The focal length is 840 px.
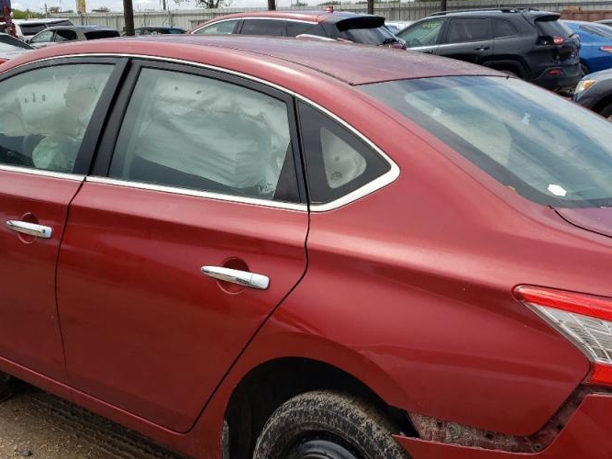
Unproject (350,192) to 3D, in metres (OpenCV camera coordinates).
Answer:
(0.12, -0.10, 2.33)

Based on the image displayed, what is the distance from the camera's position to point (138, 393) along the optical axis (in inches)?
110

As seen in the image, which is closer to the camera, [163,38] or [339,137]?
[339,137]

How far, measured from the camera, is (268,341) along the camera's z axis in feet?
7.73

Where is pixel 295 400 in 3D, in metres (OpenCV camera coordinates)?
(-0.03, 0.49, 2.41)

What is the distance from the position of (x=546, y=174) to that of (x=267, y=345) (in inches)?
36.1

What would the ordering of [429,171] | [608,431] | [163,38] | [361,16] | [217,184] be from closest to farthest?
1. [608,431]
2. [429,171]
3. [217,184]
4. [163,38]
5. [361,16]

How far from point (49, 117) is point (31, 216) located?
1.35 feet

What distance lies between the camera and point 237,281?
2.42 m

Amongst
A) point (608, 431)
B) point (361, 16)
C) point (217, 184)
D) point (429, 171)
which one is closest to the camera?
point (608, 431)

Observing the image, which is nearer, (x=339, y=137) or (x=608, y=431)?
(x=608, y=431)

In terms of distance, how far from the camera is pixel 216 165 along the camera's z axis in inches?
105

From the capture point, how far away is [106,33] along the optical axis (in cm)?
2236

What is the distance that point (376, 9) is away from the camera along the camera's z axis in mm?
39913

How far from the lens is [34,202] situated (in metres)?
3.07

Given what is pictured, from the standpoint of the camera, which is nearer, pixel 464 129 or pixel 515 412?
pixel 515 412

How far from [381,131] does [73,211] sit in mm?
1178

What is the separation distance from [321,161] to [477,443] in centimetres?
91

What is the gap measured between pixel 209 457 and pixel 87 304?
681 mm

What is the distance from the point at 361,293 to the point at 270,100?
749 millimetres

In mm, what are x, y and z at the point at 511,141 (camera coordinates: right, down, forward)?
(611, -259, 2519)

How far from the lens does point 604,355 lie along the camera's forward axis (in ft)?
5.96

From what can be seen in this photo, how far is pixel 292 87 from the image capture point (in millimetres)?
2563
